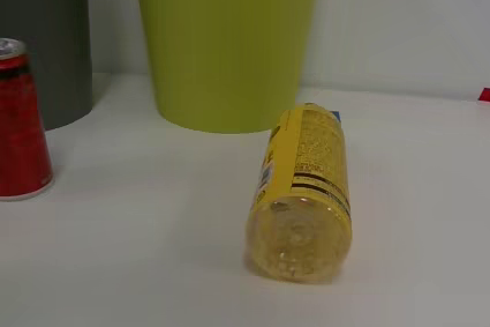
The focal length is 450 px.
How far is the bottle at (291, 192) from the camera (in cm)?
27.7
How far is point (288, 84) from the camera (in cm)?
47.5
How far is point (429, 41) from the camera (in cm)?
58.2
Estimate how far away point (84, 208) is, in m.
0.333
